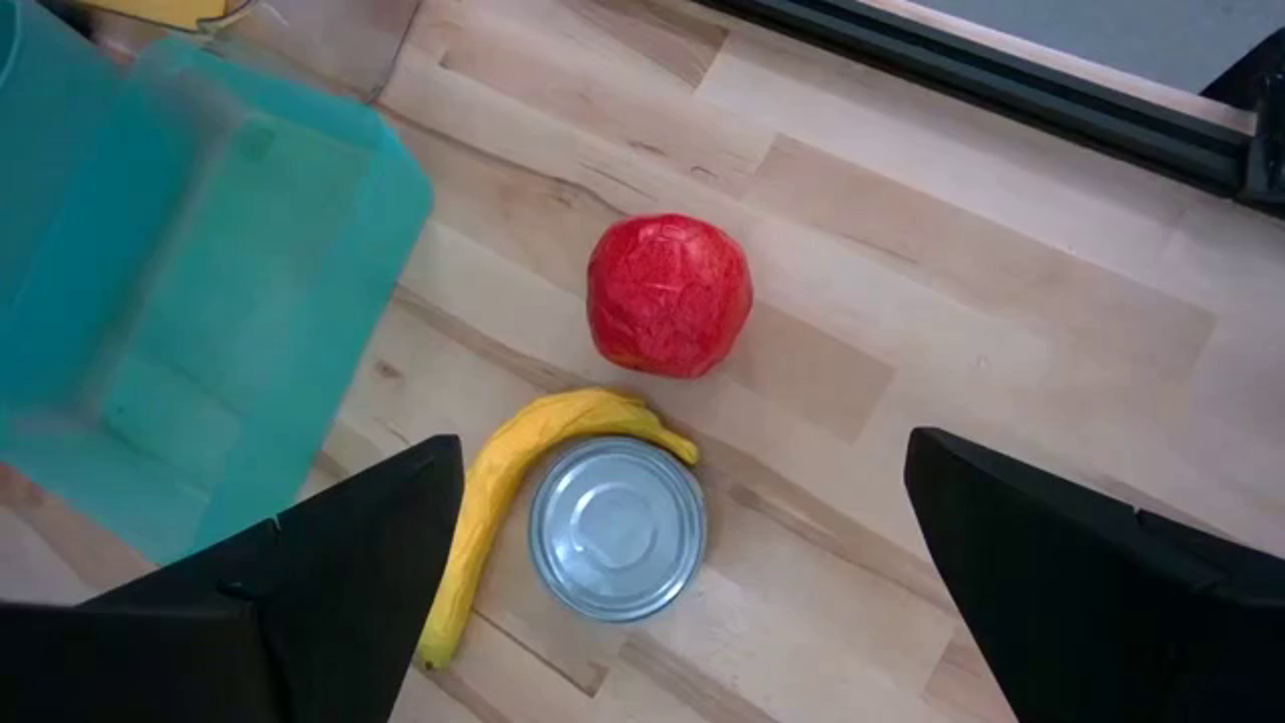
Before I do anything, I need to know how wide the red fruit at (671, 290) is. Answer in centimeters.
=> Approximately 7.2cm.
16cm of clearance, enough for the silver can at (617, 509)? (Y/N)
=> Y
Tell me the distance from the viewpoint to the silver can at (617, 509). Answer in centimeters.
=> Approximately 31.3cm.
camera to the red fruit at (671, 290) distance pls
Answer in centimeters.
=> Maybe 27.6cm.
